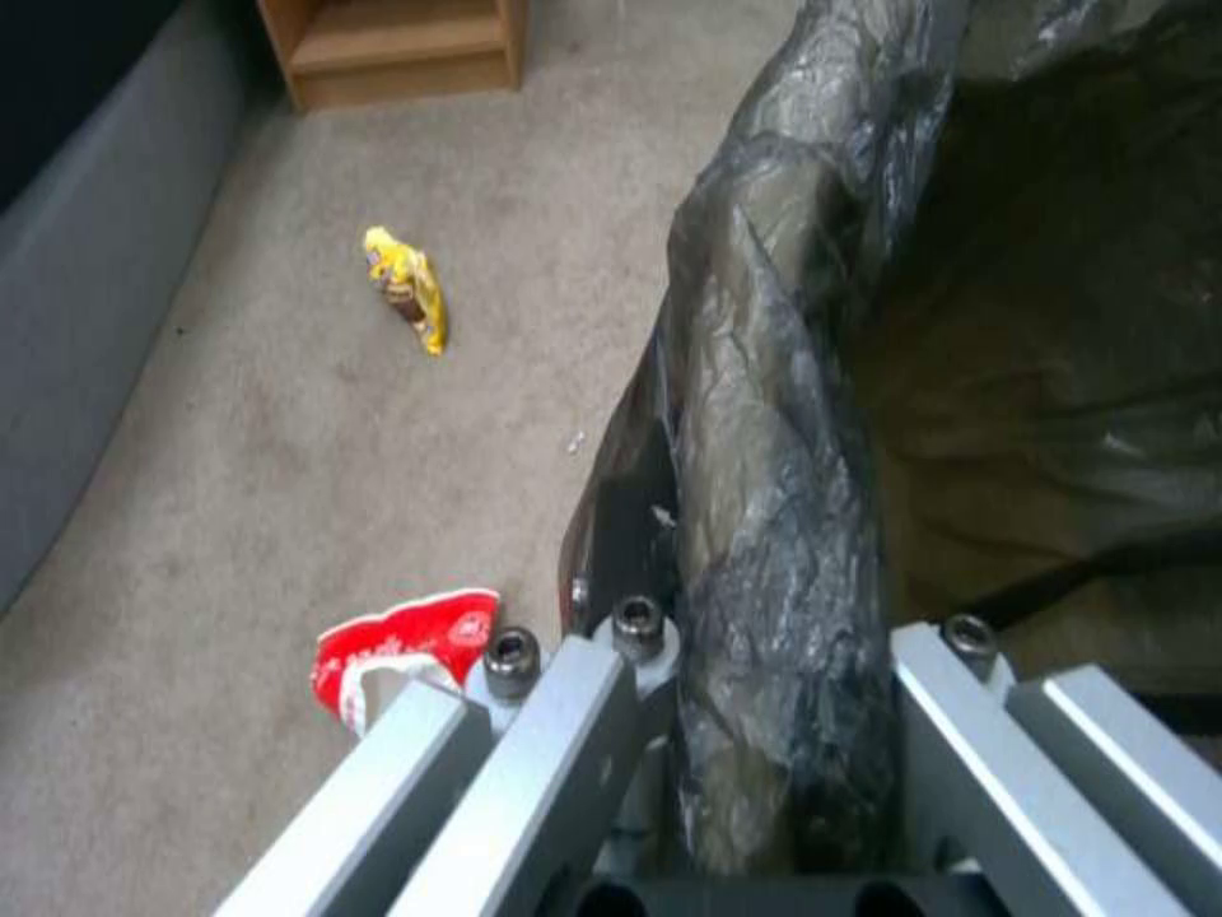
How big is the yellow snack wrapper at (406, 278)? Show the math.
True size ≈ 17.4 cm
Endpoints: (368, 229), (446, 330)
Size in the image = √((446 - 368)² + (330 - 229)²) = 128 px
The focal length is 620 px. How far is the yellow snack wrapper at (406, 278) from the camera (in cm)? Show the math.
Depth = focal length × true size / size in the image = 620 × 17.4 / 128 = 84.3 cm
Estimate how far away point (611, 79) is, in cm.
107.9
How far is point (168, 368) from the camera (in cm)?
79.5
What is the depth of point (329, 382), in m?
0.765
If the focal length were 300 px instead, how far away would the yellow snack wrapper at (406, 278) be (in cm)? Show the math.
Depth = focal length × true size / size in the image = 300 × 17.4 / 128 = 40.8 cm
